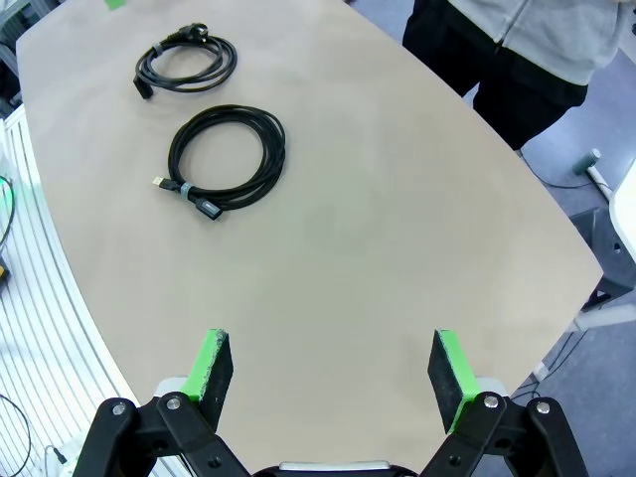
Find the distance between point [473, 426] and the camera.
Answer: Its depth is about 8.6 centimeters.
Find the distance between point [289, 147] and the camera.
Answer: Its depth is about 45.6 centimeters.
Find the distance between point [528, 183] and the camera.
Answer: Its depth is about 44.8 centimeters.
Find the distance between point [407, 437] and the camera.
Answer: Its depth is about 36.1 centimeters.
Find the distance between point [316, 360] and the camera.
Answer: Its depth is about 38.5 centimeters.
